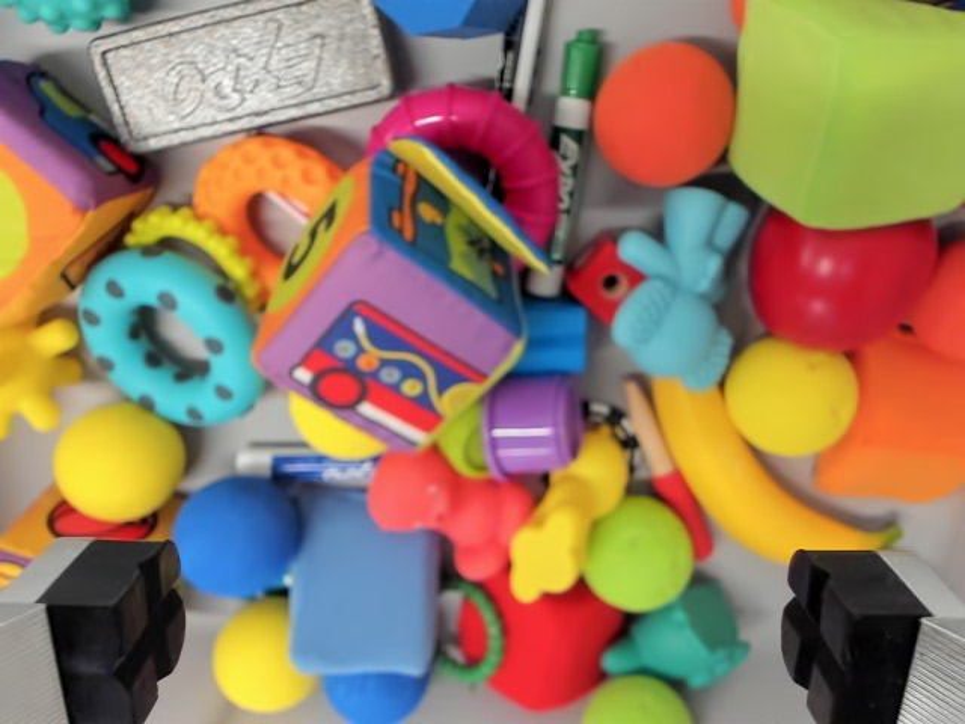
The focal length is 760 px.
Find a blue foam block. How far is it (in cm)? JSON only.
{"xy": [364, 585], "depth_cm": 40.8}
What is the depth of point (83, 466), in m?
0.377
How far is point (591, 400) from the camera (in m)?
0.423
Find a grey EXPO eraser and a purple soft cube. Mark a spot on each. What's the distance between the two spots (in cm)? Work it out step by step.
Grey EXPO eraser: pixel (243, 64), depth ≈ 34.2 cm
Purple soft cube: pixel (397, 288), depth ≈ 27.6 cm
Gap across the image ≈ 13.1 cm
Depth gap = 34.2 - 27.6 = 6.6 cm
Straight-line distance = √(gap across the image² + depth gap²) = √(13.1² + 6.6²) = 14.7 cm
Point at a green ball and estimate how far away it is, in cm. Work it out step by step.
Pixel: (638, 554)
Opposite edges: (596, 593), (682, 522)
Apparent size = √((682 - 596)² + (593 - 522)²) = 112 px
Actual size ≈ 5.9 cm
Distance = focal length · actual size / apparent size = 760 · 5.9 / 112 = 40.0 cm
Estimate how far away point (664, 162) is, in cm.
33.8
